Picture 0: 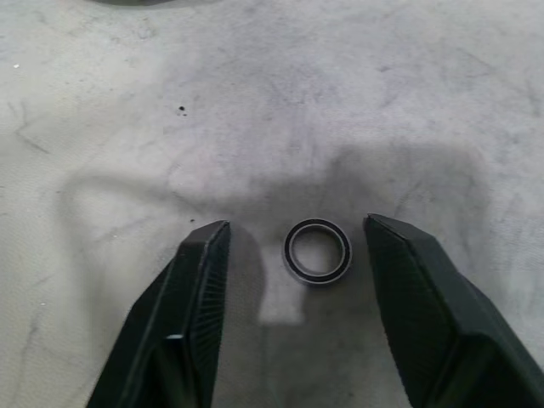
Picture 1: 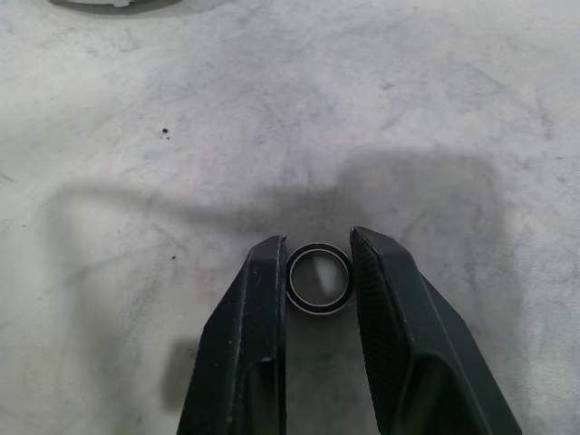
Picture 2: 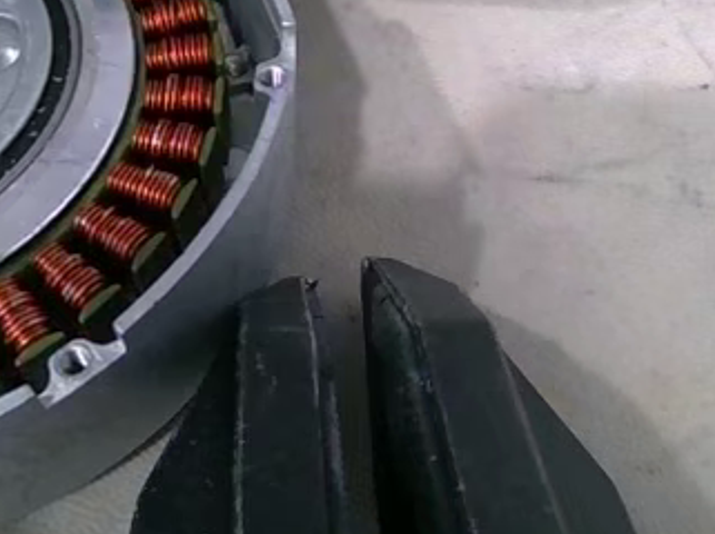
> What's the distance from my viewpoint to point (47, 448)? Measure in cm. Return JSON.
{"result_cm": 7.7}
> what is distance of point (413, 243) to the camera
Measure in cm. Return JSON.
{"result_cm": 10.5}
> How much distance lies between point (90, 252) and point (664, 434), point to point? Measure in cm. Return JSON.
{"result_cm": 6.2}
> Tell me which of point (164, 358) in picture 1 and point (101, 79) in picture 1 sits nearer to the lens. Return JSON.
{"result": "point (164, 358) in picture 1"}
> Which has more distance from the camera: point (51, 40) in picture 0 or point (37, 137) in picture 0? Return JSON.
{"result": "point (51, 40) in picture 0"}
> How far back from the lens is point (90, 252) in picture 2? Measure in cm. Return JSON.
{"result_cm": 7.8}
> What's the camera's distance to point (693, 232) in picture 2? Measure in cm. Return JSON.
{"result_cm": 10.8}
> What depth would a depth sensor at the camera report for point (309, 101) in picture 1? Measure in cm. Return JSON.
{"result_cm": 12.5}
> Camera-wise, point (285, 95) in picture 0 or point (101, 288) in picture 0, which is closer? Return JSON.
{"result": "point (101, 288) in picture 0"}
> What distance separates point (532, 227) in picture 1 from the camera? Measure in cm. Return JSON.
{"result_cm": 10.4}
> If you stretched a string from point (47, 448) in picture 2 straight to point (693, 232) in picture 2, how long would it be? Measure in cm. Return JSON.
{"result_cm": 7.6}
